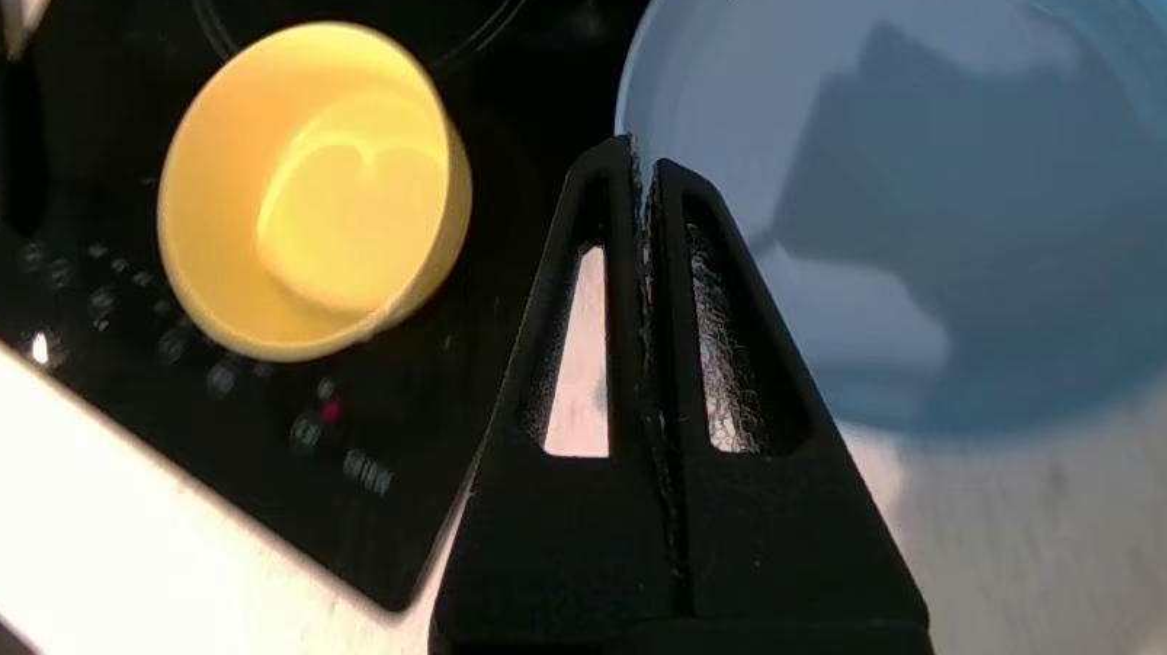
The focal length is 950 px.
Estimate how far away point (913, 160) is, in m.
0.310
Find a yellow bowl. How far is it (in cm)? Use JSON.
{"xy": [316, 190], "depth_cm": 37.7}
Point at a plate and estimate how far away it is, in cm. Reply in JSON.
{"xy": [962, 131], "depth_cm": 30.7}
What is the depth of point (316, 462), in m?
0.365
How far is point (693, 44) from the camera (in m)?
0.322
